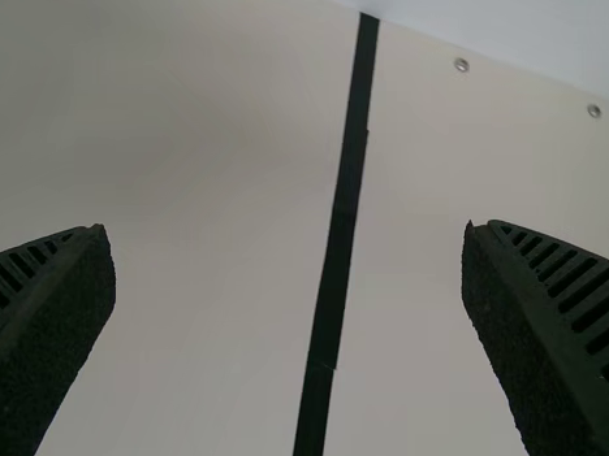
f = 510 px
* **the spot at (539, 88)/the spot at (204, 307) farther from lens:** The spot at (539, 88).
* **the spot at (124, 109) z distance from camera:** 34 cm.
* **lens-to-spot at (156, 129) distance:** 35 cm.
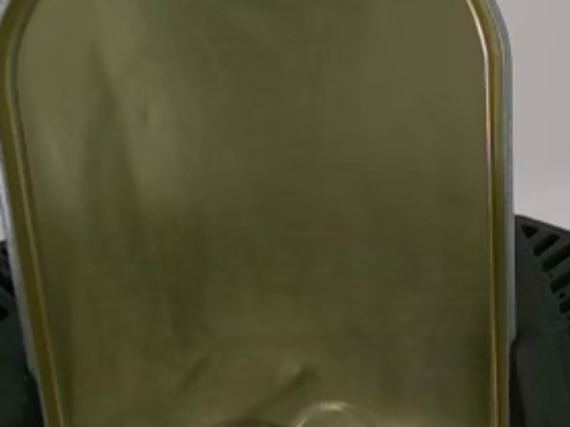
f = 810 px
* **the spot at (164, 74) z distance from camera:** 8 cm.
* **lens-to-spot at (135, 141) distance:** 8 cm.
